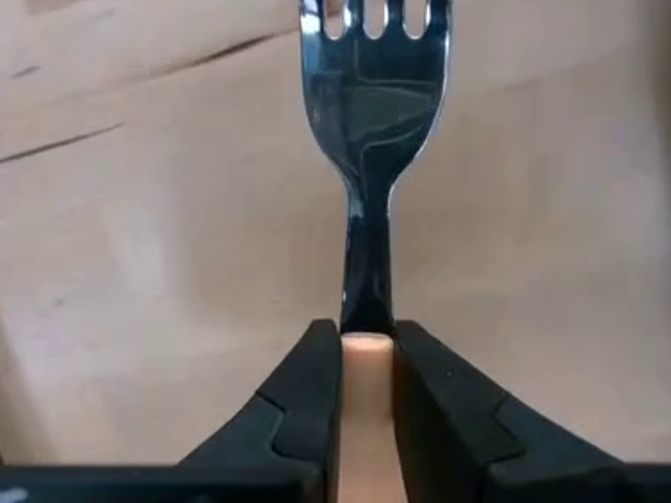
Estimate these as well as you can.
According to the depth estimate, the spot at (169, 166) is 130 mm from the camera.
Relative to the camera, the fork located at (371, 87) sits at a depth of 96 mm.
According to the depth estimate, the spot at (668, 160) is 124 mm from the camera.
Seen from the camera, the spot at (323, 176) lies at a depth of 128 mm.
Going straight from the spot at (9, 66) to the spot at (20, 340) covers 66 mm.
